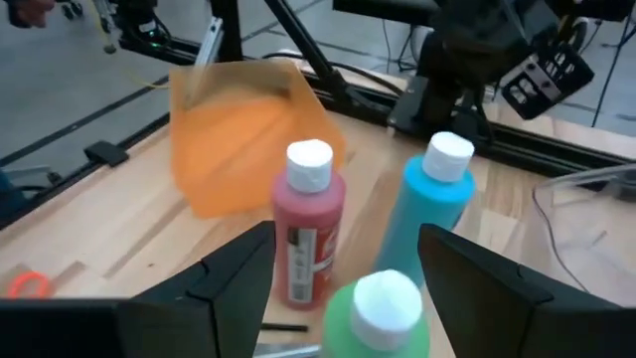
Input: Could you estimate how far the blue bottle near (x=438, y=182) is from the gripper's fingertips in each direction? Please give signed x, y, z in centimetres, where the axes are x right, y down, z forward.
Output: 7.0, -1.8, 10.8
